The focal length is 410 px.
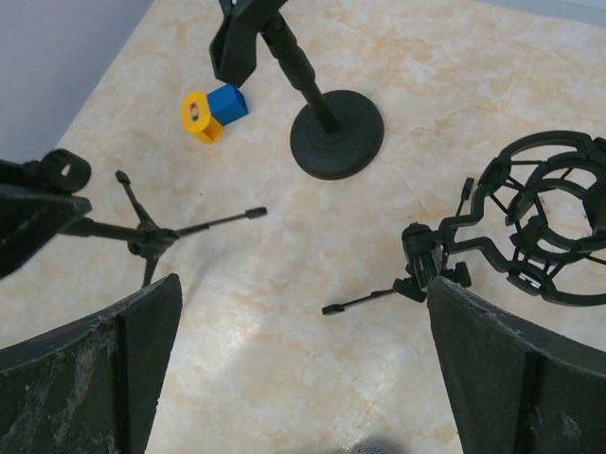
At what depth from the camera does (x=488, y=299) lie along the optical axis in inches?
14.62

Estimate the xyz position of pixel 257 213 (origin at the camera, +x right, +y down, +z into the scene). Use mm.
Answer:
(-54, -16, 487)

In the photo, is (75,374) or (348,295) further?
(348,295)

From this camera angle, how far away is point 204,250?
1.634 ft

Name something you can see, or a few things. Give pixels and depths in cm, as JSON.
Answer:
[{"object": "small tripod stand", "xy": [145, 238], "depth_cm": 43.3}, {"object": "cage-mount stand", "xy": [419, 251], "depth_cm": 21.4}]

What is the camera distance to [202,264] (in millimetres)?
494

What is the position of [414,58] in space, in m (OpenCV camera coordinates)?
(0.130, -0.197, 0.473)

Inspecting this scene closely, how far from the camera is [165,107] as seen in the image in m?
0.593

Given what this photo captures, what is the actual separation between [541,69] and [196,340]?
0.474 meters

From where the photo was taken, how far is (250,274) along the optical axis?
46.7cm

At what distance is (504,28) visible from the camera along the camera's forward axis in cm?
44.3

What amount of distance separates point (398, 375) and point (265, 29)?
1.050 ft

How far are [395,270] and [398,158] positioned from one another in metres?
0.123

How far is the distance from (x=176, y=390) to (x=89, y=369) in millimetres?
412

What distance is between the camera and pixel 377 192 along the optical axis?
441 mm

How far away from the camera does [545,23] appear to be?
42.8cm

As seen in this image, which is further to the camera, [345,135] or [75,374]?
[345,135]

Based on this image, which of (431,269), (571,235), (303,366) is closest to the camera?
(431,269)
